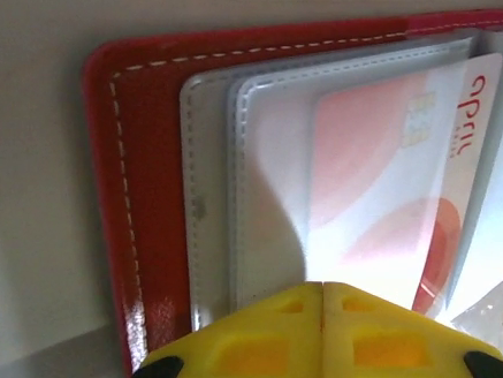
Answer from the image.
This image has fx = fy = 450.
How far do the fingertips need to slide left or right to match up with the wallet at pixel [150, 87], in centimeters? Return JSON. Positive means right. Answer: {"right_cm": -2.4}
